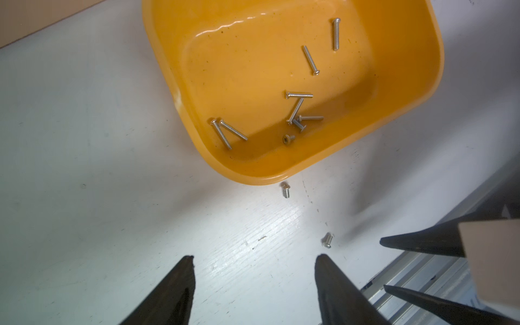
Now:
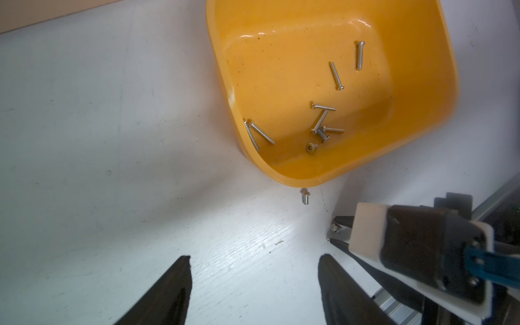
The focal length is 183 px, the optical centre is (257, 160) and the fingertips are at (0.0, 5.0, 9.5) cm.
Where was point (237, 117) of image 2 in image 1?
[186, 121]
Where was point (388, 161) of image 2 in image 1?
[377, 143]
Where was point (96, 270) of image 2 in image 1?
[82, 279]
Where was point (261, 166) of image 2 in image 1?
[217, 168]
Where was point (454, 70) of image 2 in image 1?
[437, 37]
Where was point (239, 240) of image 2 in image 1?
[220, 239]
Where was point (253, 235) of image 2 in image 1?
[234, 233]
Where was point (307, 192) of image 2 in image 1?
[288, 185]
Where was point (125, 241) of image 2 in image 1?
[107, 250]
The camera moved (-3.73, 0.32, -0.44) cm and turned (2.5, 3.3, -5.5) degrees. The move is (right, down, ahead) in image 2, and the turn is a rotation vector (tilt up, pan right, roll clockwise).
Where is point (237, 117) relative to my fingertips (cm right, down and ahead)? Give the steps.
In image 1: (186, 121)
Lens distortion: small
With the camera's turn undone = (186, 121) rotated by (-2.5, -3.3, 5.5) degrees = (178, 121)
Shift in x = 178 - 237 = -59 px
Pixels from centre = 178 - 257 = -79 px
Depth = (focal length * move right - pixels from centre * move ahead) / shift = (183 * (-3.73) - (-79) * (-0.44)) / (-59) = (-682.59 - 34.76) / (-59) = -717.35 / (-59) = 12.2 cm
Right of the camera ~ -1.3 cm
Down from the camera ~ -2.7 cm
From the fingertips = (right, down, depth) - fingertips = (-1.3, -2.7, 12.2) - (0.0, 5.0, 9.5) = (-1.3, -7.7, 2.7) cm
Is that point where the fingertips would close? no
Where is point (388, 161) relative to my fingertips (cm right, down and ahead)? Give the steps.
In image 1: (377, 143)
Lens distortion: small
With the camera's turn undone = (377, 143) rotated by (-2.5, -3.3, 5.5) degrees = (363, 162)
Shift in x = 363 - 388 = -25 px
Pixels from centre = 363 - 257 = 106 px
Depth = (focal length * move right - pixels from centre * move ahead) / shift = (183 * (-3.73) - 106 * (-0.44)) / (-25) = (-682.59 - (-46.64)) / (-25) = -635.95 / (-25) = 25.4 cm
Right of the camera = (x - centre x) * depth / focal length = (388 - 257) * 25.4 / 183 = 18.2 cm
Down from the camera = (y - centre y) * depth / focal length = (161 - 160) * 25.4 / 183 = 0.1 cm
From the fingertips = (right, down, depth) - fingertips = (18.2, 0.1, 25.4) - (0.0, 5.0, 9.5) = (18.2, -4.9, 15.9) cm
Is that point where the fingertips would close? no
